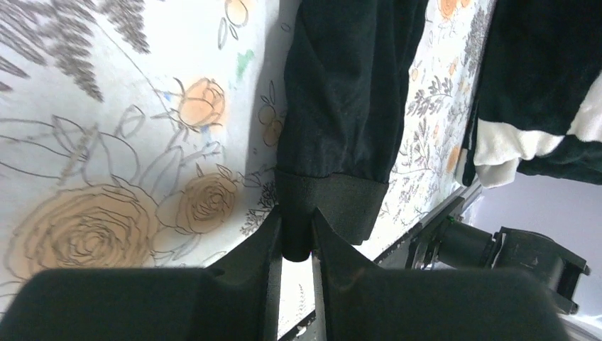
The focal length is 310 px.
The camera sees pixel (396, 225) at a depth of 12 inches.
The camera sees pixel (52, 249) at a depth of 3 inches.
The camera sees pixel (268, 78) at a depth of 5 inches.
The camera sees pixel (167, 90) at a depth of 4 inches.
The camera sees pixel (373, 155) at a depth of 7 inches.
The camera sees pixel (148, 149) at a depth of 4 inches.
